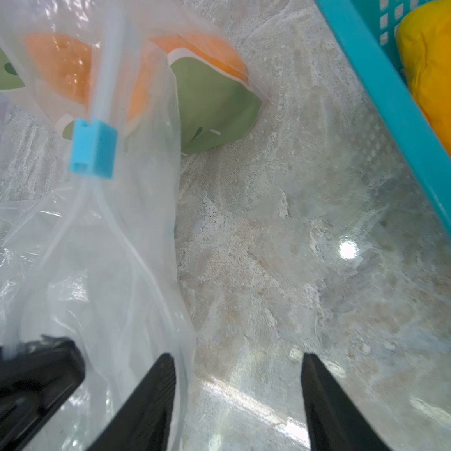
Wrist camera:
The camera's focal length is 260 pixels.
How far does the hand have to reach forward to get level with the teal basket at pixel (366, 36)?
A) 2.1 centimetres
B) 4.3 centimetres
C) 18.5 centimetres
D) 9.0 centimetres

D

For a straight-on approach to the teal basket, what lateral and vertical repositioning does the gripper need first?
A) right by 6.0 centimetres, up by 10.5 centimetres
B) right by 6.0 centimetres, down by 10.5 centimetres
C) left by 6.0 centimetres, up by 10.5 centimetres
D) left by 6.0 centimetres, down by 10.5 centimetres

A

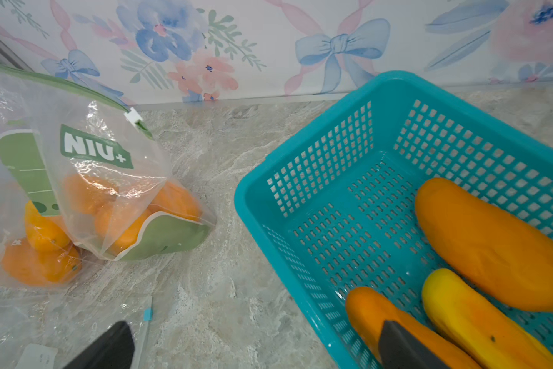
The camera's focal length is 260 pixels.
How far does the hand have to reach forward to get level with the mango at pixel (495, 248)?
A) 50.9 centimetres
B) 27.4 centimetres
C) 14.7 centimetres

C

